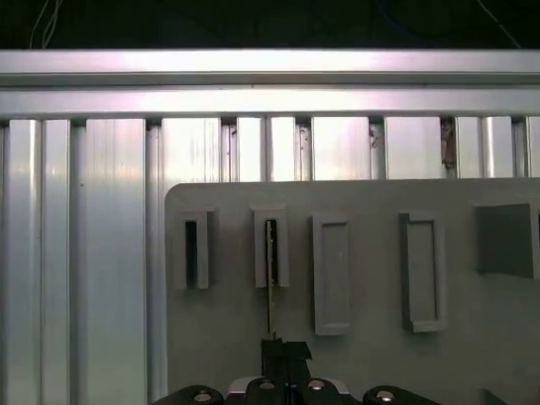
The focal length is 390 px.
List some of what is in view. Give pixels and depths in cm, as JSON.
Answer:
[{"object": "grey plastic holder block", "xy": [280, 259], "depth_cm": 17.7}]

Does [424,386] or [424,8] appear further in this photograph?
[424,8]

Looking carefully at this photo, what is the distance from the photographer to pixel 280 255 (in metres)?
0.177

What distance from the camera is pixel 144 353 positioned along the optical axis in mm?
199

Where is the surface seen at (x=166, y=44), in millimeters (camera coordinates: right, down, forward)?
(-276, -425, 1042)

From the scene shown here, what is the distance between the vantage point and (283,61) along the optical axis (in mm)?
212

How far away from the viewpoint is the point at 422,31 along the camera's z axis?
3.592 feet

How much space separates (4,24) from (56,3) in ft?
0.496

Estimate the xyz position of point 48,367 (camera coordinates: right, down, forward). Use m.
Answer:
(-0.115, 0.086, 0.196)

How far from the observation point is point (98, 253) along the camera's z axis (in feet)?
0.661

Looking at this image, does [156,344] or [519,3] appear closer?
[156,344]

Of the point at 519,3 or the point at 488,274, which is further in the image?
the point at 519,3

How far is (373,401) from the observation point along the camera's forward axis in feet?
0.343

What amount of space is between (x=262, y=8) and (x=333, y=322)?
3.450 ft

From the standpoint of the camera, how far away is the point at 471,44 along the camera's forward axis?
43.48 inches

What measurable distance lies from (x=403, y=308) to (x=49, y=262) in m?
0.184

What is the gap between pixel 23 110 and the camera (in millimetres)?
202

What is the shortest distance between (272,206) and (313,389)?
4.05 inches
